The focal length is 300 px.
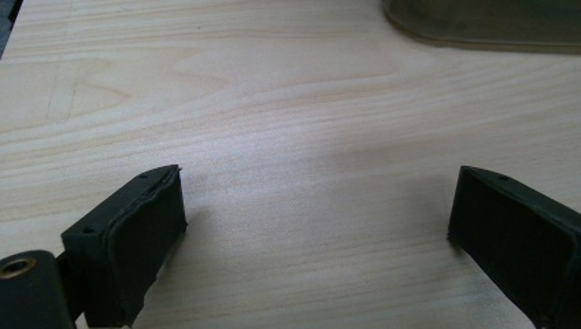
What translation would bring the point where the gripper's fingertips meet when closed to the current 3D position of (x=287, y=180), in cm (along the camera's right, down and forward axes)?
(-1.1, -0.2, -0.1)

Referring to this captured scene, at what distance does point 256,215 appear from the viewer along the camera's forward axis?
0.107 metres

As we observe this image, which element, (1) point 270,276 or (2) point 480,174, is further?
(1) point 270,276

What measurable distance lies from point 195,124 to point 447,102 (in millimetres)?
107

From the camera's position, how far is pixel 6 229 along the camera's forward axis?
105mm

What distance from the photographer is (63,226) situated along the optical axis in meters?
0.105

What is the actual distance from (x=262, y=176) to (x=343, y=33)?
8.4 cm

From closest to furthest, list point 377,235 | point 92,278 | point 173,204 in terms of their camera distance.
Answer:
point 92,278 < point 173,204 < point 377,235

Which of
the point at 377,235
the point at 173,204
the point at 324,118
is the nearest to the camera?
the point at 173,204

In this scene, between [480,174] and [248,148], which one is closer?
[480,174]

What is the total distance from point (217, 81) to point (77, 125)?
0.061 m

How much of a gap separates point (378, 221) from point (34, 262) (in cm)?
9.4

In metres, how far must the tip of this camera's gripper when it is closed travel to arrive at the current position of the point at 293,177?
0.009

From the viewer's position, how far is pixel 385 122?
0.122 m

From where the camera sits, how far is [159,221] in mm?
77

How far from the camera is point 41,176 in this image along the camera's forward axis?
0.113m

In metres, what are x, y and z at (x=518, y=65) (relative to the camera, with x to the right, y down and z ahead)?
(0.104, -0.046, 0.135)

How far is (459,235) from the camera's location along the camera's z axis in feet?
0.310

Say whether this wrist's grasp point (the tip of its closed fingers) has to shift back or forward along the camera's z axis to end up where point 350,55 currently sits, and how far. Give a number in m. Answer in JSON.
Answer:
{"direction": "forward", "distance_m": 0.025}

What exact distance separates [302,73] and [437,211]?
0.080 meters

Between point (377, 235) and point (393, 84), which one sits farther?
point (393, 84)

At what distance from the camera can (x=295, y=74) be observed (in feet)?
0.440

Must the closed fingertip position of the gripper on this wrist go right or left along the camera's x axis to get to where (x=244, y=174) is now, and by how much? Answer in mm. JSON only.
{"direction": "left", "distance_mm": 27}

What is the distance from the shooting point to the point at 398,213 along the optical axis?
4.20 inches

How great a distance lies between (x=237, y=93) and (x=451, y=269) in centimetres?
10.6

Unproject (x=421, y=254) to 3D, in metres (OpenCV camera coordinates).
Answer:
(0.044, 0.030, 0.100)

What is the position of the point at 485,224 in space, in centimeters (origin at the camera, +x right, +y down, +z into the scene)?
(4.7, 1.4, 7.1)
